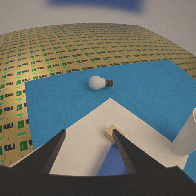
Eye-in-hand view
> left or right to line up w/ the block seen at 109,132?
Right
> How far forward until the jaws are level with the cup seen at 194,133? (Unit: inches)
Around 1.7 inches
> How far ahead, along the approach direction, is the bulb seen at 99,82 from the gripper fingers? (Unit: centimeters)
Around 24.3 centimeters
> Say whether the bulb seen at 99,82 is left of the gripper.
Nope
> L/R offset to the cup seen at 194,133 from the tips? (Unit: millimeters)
220 millimeters to the right
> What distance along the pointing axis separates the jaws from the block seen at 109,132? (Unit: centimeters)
Around 12.1 centimeters
